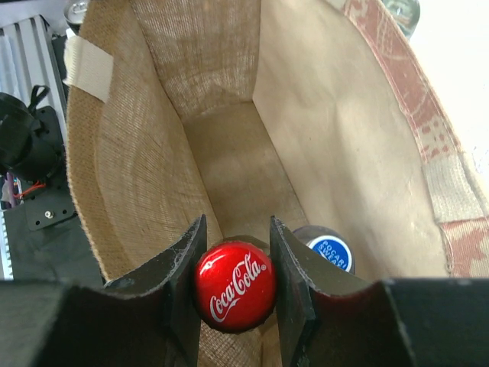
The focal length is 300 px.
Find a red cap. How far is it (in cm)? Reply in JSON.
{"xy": [234, 273], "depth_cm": 9.4}
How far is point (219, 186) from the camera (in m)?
0.428
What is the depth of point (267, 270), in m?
0.098
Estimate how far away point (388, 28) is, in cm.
20.4
